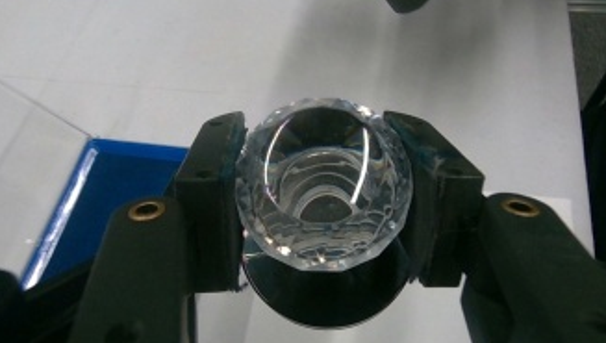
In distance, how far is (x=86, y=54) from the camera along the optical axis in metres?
0.294

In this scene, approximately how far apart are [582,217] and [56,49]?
1.179 ft

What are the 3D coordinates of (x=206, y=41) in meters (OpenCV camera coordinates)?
(-0.069, -0.092, 0.284)

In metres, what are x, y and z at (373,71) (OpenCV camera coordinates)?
(0.044, -0.063, 0.253)

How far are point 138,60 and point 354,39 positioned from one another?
0.153 metres

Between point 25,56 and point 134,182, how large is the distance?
0.571 feet

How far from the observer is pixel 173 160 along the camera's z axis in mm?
224

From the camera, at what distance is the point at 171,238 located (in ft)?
0.218

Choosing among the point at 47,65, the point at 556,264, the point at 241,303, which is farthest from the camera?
the point at 47,65

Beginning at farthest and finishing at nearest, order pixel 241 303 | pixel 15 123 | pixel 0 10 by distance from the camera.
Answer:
pixel 0 10 → pixel 15 123 → pixel 241 303

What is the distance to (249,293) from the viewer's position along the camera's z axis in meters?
0.199

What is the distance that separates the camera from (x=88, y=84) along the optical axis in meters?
0.280

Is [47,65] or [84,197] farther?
[47,65]

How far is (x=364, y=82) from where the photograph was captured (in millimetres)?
250

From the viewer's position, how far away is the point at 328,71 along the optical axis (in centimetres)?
25.7

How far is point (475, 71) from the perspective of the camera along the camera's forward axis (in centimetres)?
24.3

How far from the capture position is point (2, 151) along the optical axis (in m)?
0.262

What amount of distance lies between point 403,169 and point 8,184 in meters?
0.263

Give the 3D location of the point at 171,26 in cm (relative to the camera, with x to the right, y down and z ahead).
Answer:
(-9.8, -10.7, 29.6)

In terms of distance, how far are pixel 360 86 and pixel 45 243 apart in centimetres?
19.8

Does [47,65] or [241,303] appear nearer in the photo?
[241,303]

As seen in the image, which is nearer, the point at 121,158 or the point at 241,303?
the point at 241,303

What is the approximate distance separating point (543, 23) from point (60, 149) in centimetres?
31.8
